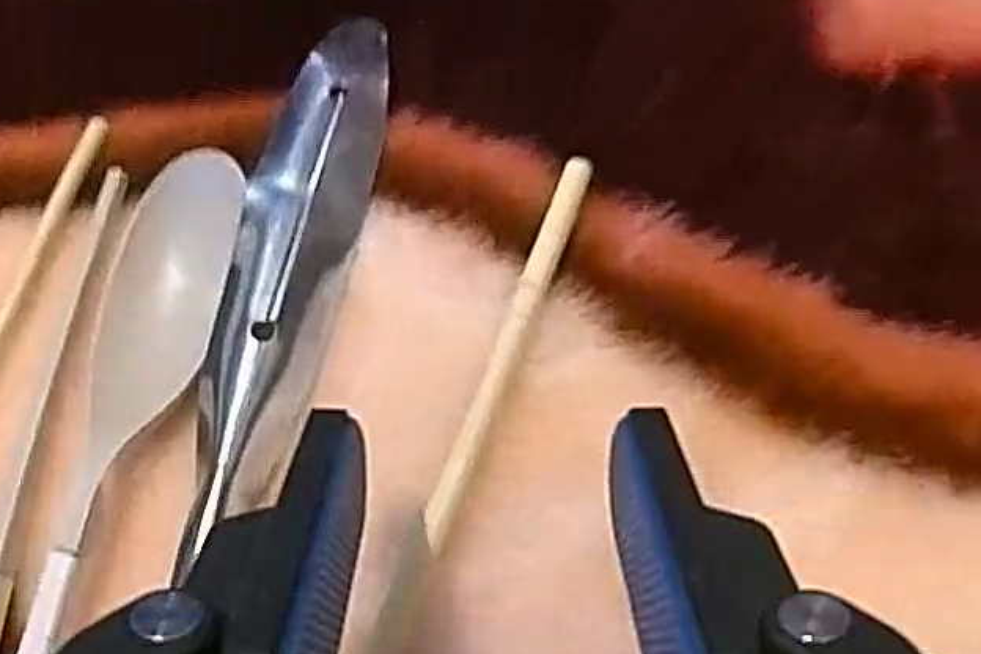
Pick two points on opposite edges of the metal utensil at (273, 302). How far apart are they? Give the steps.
True size ~ 2.0 cm
Edges: (226, 290), (335, 318)
Size in the image = sqrt((335 - 226)**2 + (318 - 290)**2) = 113 px
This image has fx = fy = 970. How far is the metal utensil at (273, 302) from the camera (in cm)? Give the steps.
Depth = focal length * true size / size in the image = 970 * 2.0 / 113 = 17.2 cm
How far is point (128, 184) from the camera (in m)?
0.19
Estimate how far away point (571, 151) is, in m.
0.18
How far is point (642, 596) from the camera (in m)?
0.10
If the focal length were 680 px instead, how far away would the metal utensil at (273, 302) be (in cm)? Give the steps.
Depth = focal length * true size / size in the image = 680 * 2.0 / 113 = 12.0 cm
